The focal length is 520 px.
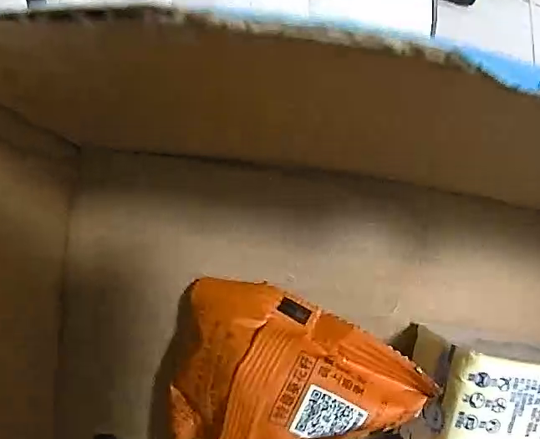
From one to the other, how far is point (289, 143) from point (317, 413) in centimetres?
6.7

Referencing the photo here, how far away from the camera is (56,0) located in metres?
0.46

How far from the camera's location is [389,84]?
7.0 cm

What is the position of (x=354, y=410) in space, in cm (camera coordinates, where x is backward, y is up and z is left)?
(-12.0, -4.7, -2.2)

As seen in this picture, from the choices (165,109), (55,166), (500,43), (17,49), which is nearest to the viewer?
(17,49)

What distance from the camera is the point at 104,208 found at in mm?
155

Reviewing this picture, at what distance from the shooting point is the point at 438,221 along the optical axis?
16.6 centimetres

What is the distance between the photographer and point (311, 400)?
0.12 meters

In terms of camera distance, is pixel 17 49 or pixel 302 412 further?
pixel 302 412

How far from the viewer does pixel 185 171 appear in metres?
0.16

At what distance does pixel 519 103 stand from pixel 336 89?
2.7 centimetres

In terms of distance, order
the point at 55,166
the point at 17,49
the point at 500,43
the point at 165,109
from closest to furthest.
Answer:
the point at 17,49, the point at 165,109, the point at 55,166, the point at 500,43

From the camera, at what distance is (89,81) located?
80 mm

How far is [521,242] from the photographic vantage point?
0.557 feet

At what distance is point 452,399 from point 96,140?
12.4cm

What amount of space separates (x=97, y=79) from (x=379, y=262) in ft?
0.37

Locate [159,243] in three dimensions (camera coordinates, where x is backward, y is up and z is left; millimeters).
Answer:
(-156, -7, 34)

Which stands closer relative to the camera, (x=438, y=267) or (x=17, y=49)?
(x=17, y=49)

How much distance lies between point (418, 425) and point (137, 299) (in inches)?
3.80

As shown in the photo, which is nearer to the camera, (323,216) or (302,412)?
(302,412)

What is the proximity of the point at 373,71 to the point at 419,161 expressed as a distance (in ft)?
0.20

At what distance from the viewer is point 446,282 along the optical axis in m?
0.17

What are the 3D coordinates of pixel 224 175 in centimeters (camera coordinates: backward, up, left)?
(-15.9, 1.4, 1.4)
